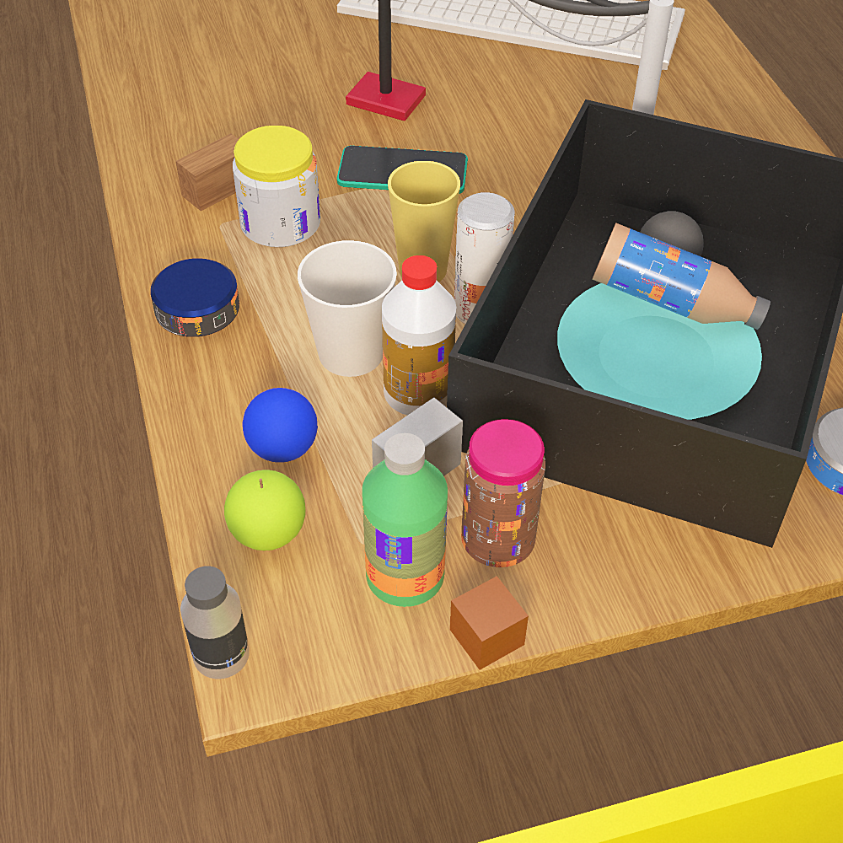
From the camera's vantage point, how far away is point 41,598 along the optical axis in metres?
2.125

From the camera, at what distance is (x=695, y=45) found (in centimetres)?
156.4

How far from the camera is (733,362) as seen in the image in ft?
3.858

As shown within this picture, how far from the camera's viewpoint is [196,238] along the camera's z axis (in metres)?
1.311

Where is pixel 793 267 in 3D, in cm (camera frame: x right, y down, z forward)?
(38.9, -16.1, 128.3)

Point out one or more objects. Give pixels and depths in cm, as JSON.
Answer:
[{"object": "block", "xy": [208, 173], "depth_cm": 131.6}, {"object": "jar", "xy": [502, 492], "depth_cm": 95.4}]

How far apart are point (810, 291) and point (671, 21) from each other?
0.494 meters

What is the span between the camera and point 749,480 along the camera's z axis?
39.51 inches

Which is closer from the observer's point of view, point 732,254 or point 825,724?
point 732,254

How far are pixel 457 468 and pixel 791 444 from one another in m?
0.308

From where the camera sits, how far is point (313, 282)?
115.5cm

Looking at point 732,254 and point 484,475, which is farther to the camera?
point 732,254

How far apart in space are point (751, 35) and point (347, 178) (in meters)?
2.304

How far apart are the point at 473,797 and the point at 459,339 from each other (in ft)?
3.512

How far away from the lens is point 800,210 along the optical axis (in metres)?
1.268

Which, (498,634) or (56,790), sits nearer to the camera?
(498,634)

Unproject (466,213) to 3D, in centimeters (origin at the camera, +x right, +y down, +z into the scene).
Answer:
(4.2, -19.2, 113.3)

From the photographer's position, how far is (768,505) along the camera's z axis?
101.6 cm
